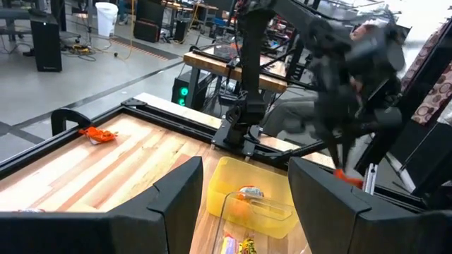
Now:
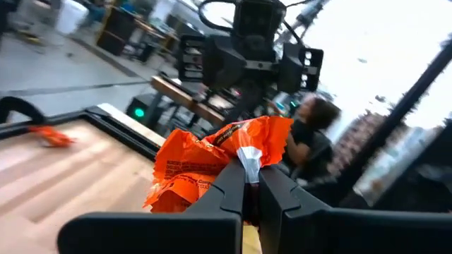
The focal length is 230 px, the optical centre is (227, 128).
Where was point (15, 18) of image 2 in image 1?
[66, 36]
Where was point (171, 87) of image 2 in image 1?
[204, 58]
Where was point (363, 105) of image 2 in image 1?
[440, 14]
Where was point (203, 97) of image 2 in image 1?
[238, 60]
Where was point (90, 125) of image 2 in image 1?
[129, 116]
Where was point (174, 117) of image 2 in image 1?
[220, 87]
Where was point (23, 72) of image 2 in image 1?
[85, 81]
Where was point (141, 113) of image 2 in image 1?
[186, 92]
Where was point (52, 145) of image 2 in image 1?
[99, 142]
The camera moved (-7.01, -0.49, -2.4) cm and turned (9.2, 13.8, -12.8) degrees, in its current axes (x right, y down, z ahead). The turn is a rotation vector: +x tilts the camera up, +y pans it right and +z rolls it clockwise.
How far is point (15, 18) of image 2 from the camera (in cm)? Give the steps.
In image 1: (66, 36)
Lens distortion: small
Without the rotation = (66, 36) rotated by (-9.2, -13.8, 12.8) degrees = (8, 18)
Parallax in x = 8 − 15 = -7 px, too small to triangulate
Depth by eye ≈ 331.4 cm
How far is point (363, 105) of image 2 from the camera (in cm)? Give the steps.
In image 1: (440, 14)
Lens distortion: small
Without the rotation = (440, 14) rotated by (-9.2, -13.8, 12.8) degrees = (360, 105)
Parallax in x = 360 − 363 = -3 px, too small to triangulate
Depth by eye ≈ 442.9 cm
